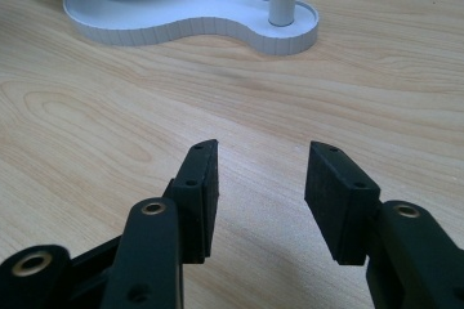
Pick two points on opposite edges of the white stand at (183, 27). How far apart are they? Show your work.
True span ≈ 20.0 cm
Opposite edges: (77, 27), (316, 27)
Span in the image = 316 - 77 = 239 px
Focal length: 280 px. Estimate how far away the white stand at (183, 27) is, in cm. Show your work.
Distance from the camera = focal length · true span / span in the image = 280 · 20.0 / 239 = 23.4 cm
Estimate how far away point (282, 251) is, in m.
0.13
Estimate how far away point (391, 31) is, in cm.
22.5
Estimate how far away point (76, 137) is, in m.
0.18
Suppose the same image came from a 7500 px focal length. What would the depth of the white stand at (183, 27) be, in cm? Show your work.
Distance from the camera = focal length · true span / span in the image = 7500 · 20.0 / 239 = 627.6 cm
